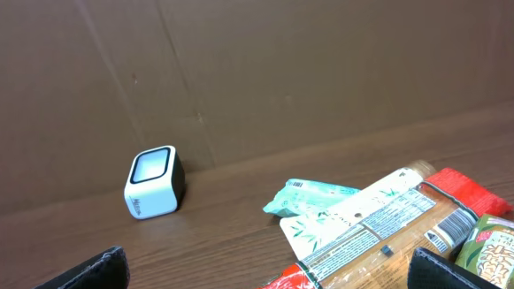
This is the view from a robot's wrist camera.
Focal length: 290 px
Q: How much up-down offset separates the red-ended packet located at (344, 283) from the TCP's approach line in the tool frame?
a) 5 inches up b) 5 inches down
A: b
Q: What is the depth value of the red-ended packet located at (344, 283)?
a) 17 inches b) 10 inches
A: b
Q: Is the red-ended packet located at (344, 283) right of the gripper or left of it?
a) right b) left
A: a
